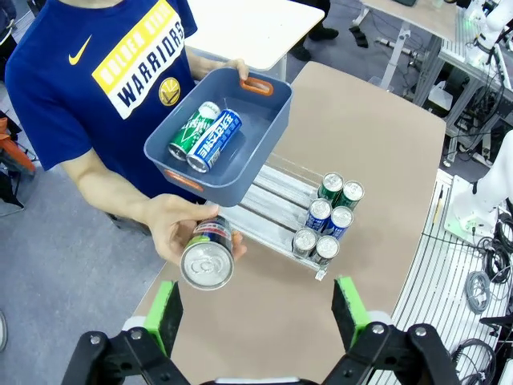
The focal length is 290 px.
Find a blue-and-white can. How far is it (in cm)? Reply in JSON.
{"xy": [202, 156], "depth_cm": 52.2}
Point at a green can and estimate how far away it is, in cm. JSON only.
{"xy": [189, 134], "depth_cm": 54.7}
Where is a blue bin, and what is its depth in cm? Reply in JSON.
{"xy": [264, 111], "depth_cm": 63.3}
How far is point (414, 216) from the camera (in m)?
0.772
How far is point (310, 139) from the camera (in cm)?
89.0
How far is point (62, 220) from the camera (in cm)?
174.5
